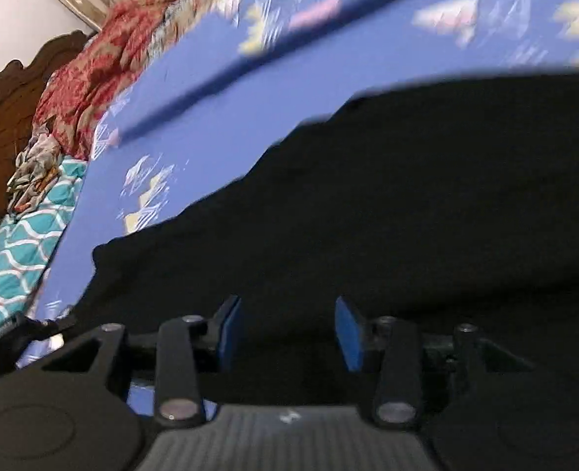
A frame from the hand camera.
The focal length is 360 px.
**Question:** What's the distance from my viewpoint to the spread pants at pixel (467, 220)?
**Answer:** 19.7 centimeters

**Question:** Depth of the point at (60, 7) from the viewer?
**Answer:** 113.8 centimeters

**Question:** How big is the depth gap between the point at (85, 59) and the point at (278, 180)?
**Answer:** 57.3 centimeters

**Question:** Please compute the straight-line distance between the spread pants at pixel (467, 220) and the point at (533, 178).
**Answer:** 4.8 centimeters

